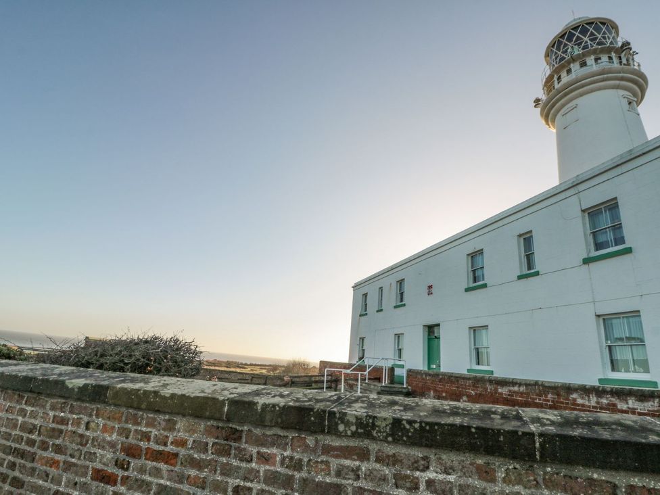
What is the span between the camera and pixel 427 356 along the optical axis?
49.8ft

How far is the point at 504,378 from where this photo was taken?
8.95m

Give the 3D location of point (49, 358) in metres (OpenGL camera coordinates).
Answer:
(-4.16, -1.64, -5.02)

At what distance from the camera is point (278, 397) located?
2.26 meters

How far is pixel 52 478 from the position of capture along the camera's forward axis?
2.52 metres

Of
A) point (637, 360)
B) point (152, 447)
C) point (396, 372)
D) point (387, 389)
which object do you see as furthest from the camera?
point (396, 372)

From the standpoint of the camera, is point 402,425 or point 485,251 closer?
point 402,425

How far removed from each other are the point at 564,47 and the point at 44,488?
2411cm

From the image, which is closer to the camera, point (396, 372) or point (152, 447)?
point (152, 447)

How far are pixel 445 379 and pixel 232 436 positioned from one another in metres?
10.2

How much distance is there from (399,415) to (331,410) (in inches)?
15.8

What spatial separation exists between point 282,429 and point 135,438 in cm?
112

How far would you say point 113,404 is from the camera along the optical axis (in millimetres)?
2484

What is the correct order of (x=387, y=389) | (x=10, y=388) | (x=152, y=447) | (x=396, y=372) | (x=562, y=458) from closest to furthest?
(x=562, y=458), (x=152, y=447), (x=10, y=388), (x=387, y=389), (x=396, y=372)

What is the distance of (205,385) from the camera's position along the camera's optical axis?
8.46 ft

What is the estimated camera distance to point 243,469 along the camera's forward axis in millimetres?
2076

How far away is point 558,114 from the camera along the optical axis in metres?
16.8

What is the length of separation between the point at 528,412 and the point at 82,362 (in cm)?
543

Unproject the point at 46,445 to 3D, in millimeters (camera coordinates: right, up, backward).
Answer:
(-2206, -1543, -2635)

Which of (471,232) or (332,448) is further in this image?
(471,232)

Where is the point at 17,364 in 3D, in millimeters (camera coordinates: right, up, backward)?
(-3266, -1218, -3539)

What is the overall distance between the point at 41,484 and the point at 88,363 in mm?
2569

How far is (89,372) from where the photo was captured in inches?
119
